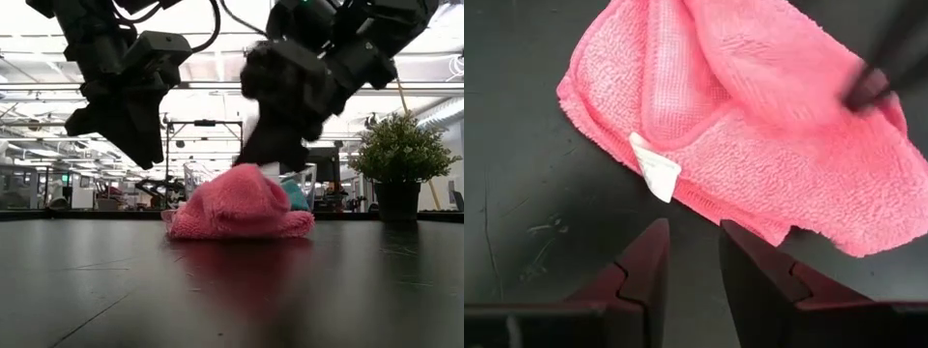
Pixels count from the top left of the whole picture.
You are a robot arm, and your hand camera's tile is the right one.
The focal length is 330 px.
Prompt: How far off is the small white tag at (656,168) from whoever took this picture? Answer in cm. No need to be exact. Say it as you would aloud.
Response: seventeen centimetres

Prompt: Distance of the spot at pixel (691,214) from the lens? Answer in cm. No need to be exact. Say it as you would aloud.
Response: nineteen centimetres

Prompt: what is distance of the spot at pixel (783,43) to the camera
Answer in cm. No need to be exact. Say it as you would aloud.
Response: eighteen centimetres

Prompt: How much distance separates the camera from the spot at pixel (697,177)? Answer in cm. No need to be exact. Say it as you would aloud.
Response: eighteen centimetres

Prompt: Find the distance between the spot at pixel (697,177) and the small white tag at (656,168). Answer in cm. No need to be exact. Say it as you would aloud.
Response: two centimetres

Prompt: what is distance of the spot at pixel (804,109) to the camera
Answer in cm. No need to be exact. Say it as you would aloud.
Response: seventeen centimetres

